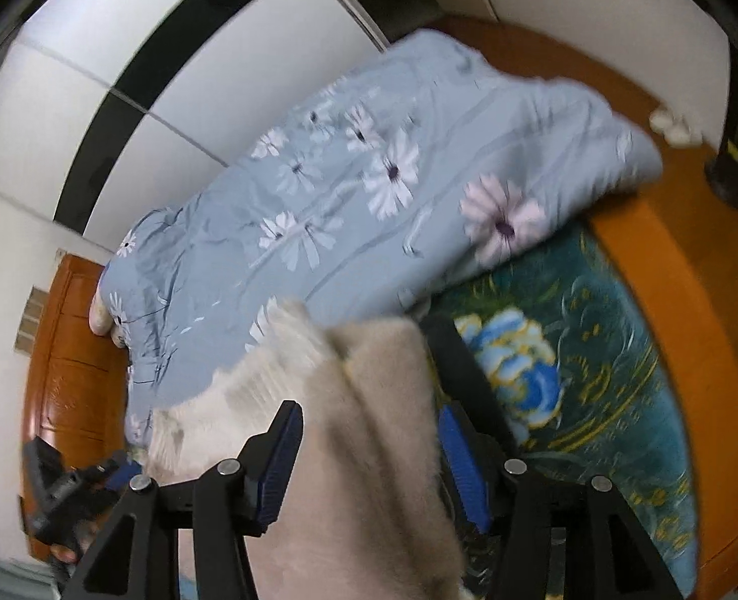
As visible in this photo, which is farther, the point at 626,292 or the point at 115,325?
the point at 115,325

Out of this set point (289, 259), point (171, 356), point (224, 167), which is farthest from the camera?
point (224, 167)

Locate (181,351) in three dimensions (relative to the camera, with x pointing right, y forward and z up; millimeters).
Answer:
(-567, 810, -145)

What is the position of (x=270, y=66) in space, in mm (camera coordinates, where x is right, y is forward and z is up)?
(-441, 1075, 1078)

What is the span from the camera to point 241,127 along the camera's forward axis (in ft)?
4.115

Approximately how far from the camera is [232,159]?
1364mm

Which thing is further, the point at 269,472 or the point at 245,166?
the point at 245,166

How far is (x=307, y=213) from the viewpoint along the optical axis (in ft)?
2.230

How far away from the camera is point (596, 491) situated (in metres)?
0.057

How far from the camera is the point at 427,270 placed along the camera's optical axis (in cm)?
42.4

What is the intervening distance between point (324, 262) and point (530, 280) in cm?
36.0

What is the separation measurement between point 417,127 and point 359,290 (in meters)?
0.300

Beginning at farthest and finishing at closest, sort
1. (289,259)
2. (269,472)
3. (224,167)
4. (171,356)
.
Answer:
(224,167) → (171,356) → (289,259) → (269,472)

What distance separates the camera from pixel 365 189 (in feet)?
1.883

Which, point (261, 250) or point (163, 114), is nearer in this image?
point (261, 250)

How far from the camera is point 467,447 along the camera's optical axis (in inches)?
3.49

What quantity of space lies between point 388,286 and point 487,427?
24.5cm

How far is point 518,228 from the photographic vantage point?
380 millimetres

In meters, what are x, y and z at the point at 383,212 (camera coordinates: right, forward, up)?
(0.024, 0.513, 0.149)

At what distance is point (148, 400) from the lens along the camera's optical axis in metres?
0.858

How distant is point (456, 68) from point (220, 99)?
113.8 cm

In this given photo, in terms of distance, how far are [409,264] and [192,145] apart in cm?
142.0

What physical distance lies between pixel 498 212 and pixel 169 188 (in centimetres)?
162.9
